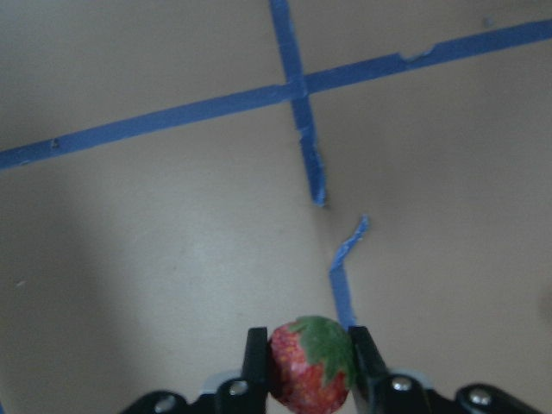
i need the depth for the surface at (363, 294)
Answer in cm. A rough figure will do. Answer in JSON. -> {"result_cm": 22}
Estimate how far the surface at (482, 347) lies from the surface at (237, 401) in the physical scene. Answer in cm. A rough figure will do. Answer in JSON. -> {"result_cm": 18}
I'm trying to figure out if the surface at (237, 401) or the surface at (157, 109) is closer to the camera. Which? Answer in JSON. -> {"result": "surface at (237, 401)"}
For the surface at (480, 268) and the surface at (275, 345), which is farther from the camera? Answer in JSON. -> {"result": "surface at (480, 268)"}
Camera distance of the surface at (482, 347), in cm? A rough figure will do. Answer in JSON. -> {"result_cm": 23}
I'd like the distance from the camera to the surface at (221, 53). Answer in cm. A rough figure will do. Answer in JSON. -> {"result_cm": 20}
